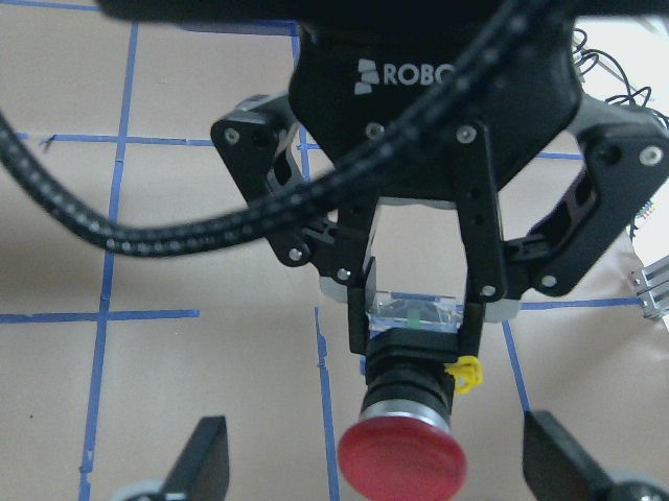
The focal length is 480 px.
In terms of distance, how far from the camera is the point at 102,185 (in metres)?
0.594

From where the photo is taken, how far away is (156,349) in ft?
1.708

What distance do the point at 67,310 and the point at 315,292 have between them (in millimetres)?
272

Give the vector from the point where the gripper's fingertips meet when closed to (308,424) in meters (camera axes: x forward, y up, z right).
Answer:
(0.355, -0.129, -0.045)

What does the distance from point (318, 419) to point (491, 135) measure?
444 mm

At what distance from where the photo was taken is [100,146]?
0.618 m

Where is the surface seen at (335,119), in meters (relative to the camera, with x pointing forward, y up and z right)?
(0.144, 0.038, -0.002)

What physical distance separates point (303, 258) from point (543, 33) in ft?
0.374

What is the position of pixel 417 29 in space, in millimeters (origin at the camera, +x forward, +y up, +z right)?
(109, 49, 17)

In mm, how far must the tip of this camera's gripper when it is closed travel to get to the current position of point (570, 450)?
62

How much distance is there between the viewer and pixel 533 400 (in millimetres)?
573

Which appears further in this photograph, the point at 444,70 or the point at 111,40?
the point at 111,40

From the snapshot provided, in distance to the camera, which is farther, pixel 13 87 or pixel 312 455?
pixel 13 87

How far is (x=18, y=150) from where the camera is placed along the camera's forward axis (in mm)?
104

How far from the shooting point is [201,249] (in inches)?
3.91

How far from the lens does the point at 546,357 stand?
23.66 inches

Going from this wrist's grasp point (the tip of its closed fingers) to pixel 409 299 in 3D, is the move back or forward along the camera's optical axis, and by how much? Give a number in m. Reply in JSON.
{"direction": "forward", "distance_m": 0.034}

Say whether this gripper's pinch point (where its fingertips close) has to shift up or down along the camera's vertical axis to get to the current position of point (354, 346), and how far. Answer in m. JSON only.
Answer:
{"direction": "up", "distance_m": 0.020}

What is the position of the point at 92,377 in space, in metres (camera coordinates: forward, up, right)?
(0.497, -0.134, -0.256)

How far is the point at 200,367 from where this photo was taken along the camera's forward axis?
0.521 meters

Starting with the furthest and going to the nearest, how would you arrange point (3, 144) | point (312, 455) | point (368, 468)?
point (312, 455)
point (368, 468)
point (3, 144)

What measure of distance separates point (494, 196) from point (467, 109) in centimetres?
6.5

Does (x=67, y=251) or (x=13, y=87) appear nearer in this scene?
(x=67, y=251)

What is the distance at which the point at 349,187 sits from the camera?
3.80 inches

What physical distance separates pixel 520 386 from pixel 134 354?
1.451ft

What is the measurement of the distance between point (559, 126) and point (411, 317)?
87 mm

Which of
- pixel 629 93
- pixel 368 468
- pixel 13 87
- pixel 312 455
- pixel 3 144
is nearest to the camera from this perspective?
pixel 3 144
